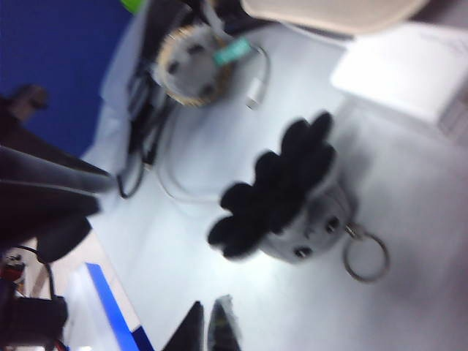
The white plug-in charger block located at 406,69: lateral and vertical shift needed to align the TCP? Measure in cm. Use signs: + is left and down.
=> [-8.7, -4.1]
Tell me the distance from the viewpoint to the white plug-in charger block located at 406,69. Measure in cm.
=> 15.9
